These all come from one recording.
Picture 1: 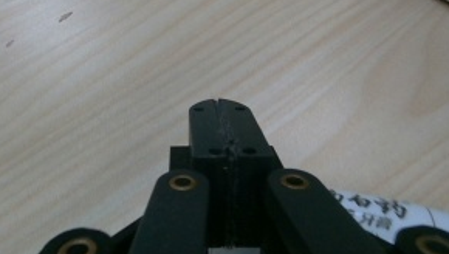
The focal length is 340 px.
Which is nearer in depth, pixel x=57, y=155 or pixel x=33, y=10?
Pixel x=57, y=155 is the nearer one.
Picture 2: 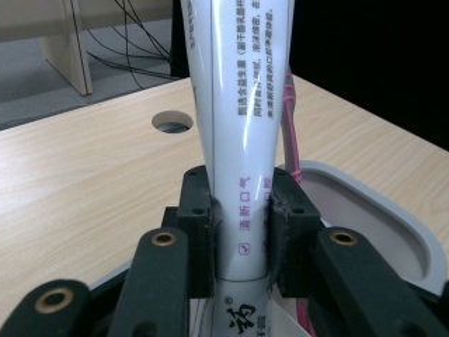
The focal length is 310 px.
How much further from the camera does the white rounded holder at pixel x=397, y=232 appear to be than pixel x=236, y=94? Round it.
Around 5 centimetres deeper.
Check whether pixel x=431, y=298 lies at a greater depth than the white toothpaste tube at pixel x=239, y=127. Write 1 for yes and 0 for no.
0
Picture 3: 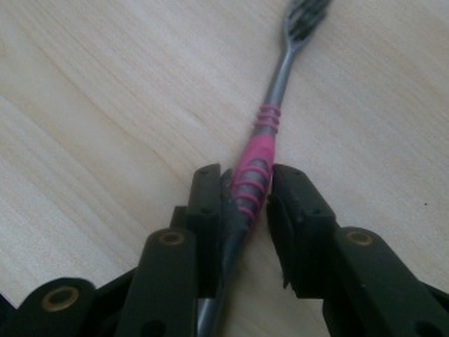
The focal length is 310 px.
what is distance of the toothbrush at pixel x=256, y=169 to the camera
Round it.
About 9 centimetres from the camera.
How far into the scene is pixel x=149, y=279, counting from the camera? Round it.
Pixel x=149, y=279 sits about 6 centimetres away.
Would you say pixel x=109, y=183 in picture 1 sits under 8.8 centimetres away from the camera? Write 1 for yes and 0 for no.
0
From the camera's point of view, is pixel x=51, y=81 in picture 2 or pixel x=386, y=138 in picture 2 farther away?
Pixel x=51, y=81 in picture 2 is the more distant one.
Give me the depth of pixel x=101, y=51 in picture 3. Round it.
It's 12 centimetres away.
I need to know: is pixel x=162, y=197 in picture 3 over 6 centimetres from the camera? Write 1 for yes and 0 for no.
1
